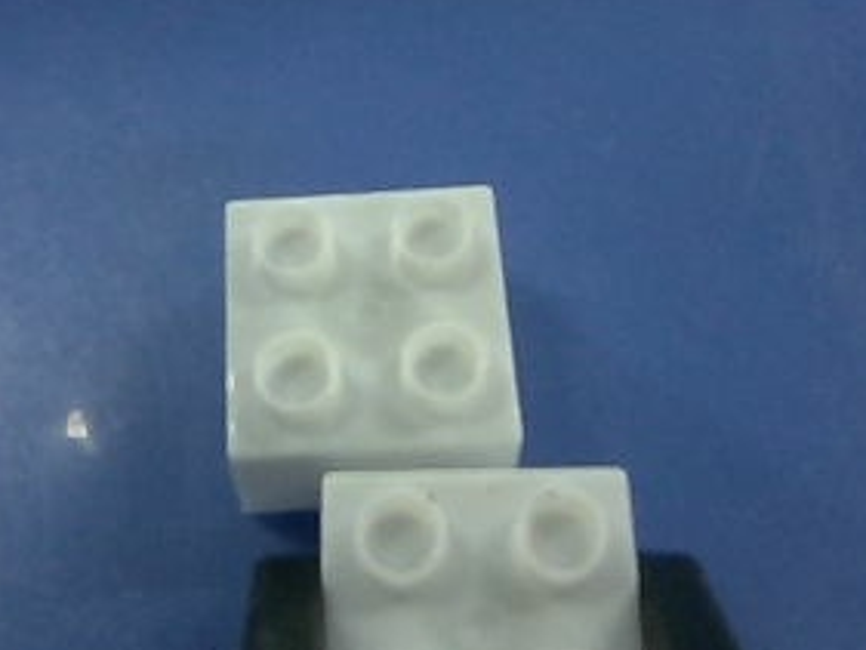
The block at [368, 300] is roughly 3.1 cm across.
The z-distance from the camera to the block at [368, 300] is 16.1 cm.
